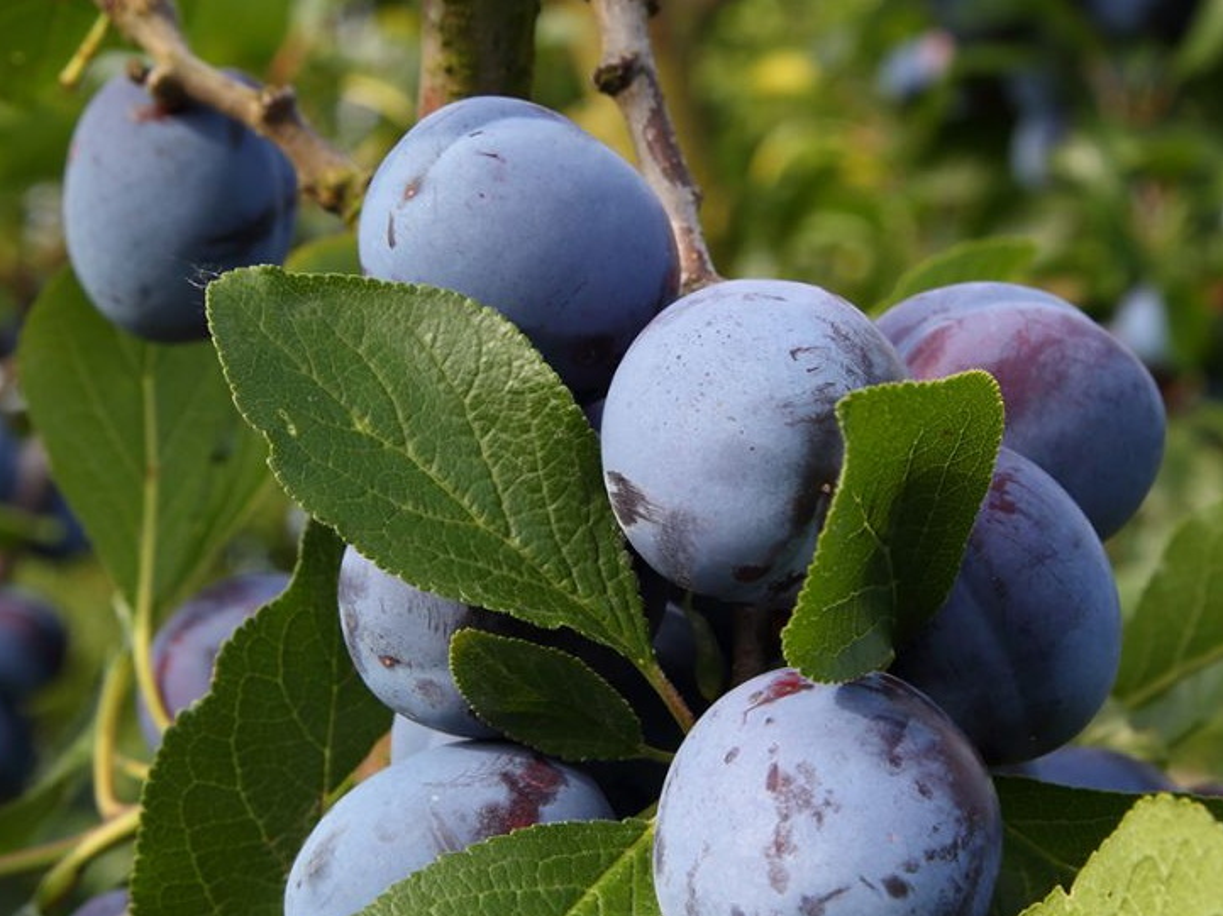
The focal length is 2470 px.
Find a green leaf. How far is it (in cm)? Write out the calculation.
Pixel: (432, 444)
Edges: (226, 275), (649, 644)
Size in pixels = √((649 − 226)² + (644 − 275)²) = 561 px
Actual size ≈ 5.8 cm
Depth = focal length × actual size / size in pixels = 2470 × 5.8 / 561 = 25.5 cm
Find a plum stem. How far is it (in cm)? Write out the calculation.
Pixel: (109, 735)
Edges: (102, 816), (117, 654)
Size in pixels = √((117 − 102)² + (816 − 654)²) = 163 px
Actual size ≈ 2.5 cm
Depth = focal length × actual size / size in pixels = 2470 × 2.5 / 163 = 37.9 cm
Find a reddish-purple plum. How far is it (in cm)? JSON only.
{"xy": [824, 859], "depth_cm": 23.0}
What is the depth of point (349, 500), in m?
0.26
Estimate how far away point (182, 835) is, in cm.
28.0
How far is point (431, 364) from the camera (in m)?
0.26
